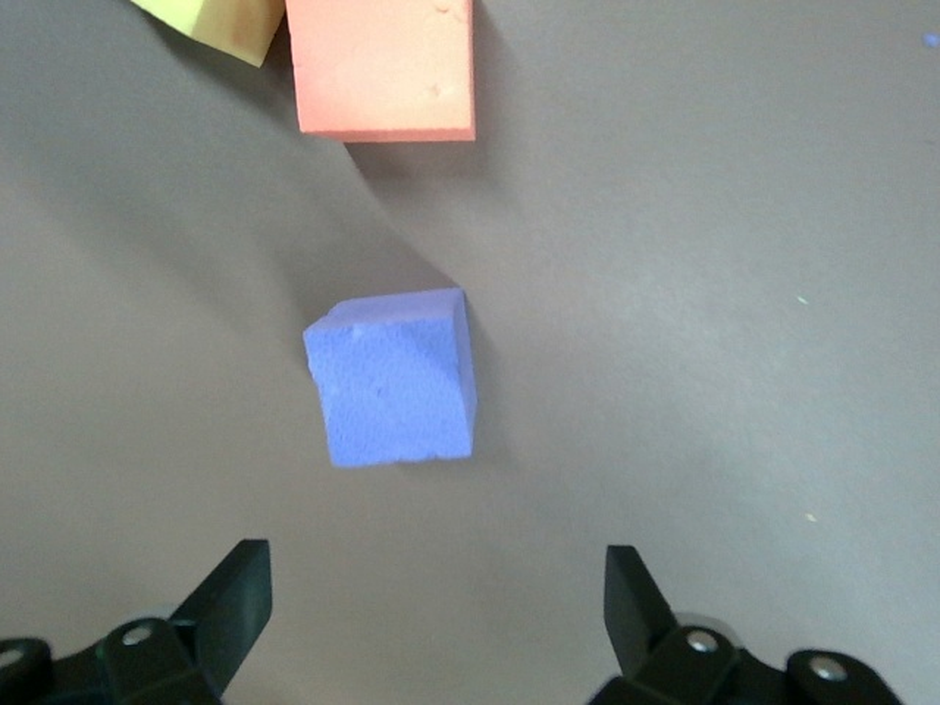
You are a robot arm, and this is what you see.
If the hand keeps moving straight where it points, how far until the fingertips are level with the yellow block at (240,28)?
Answer: about 6.0 centimetres
Must the jaws be moved left so they line up with the orange block at (384,66)? (Y/N)
Answer: Y
Estimate the distance from the camera to the purple block at (389,359).
Answer: about 21.8 centimetres
Say the move that gets the fingers lined up with the yellow block at (240,28).
Answer: left: 7.7 centimetres, up: 18.0 centimetres
Does the end effector need a leftward or rightward shift to align with the purple block at (389,359)?
Answer: left
Give the along-axis distance from the fingertip plane to the orange block at (384,66).
Answer: about 3.6 centimetres
Hand frame: the purple block at (389,359)'s up/down offset from the tool axis?
Answer: up: 5.7 centimetres
